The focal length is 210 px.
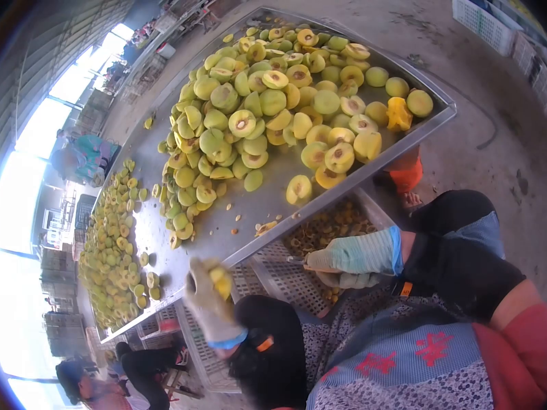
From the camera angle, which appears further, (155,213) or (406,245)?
(155,213)

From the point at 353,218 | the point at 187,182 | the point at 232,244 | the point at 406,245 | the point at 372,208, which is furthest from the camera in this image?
the point at 353,218

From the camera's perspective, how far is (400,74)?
364mm

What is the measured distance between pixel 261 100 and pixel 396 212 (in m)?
0.636

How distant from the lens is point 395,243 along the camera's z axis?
0.762 feet

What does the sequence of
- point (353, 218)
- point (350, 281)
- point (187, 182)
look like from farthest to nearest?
point (353, 218) → point (187, 182) → point (350, 281)

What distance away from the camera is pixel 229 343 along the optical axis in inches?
10.48

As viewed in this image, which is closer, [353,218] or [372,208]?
[372,208]

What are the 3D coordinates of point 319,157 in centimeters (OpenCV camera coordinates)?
(9.1, -9.5, 40.5)

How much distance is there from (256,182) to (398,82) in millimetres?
418

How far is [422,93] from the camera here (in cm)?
30.6

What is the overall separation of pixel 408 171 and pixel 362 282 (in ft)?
1.369

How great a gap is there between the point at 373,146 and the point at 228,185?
15.38 inches

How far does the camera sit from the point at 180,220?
1.960ft

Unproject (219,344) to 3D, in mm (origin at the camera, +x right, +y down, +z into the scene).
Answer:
(-88, 214, 265)

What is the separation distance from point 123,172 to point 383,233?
138.9 cm

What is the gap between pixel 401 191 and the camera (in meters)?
0.654

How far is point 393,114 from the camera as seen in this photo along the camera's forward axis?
340 mm

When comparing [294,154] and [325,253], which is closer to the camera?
[325,253]

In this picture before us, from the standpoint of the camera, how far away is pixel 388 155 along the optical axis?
1.025 ft

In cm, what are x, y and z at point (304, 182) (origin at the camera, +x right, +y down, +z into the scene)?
(6.0, -4.4, 41.1)

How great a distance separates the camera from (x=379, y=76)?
1.261ft

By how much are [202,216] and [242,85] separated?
384mm
